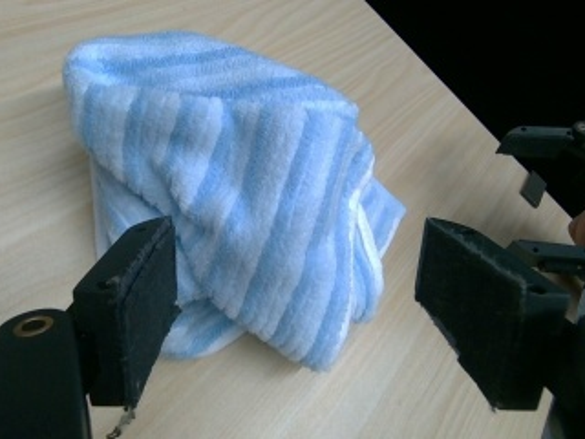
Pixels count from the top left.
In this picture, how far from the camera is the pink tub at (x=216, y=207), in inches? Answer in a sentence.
No pink tub in view, so I can't say.
